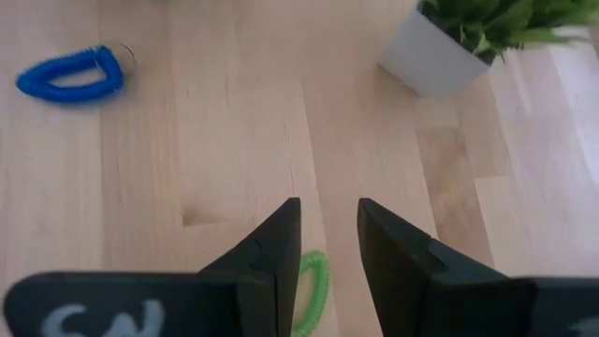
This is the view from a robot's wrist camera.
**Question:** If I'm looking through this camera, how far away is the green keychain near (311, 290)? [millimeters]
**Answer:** 206 millimeters.

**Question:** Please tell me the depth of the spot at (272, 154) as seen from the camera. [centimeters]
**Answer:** 22.1 centimeters.

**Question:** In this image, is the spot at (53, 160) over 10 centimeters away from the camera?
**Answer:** Yep.

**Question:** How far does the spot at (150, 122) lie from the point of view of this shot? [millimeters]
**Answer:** 204 millimeters.

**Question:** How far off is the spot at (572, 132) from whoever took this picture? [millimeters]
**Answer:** 304 millimeters.

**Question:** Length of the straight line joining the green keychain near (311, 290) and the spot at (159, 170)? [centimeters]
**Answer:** 12.8 centimeters.

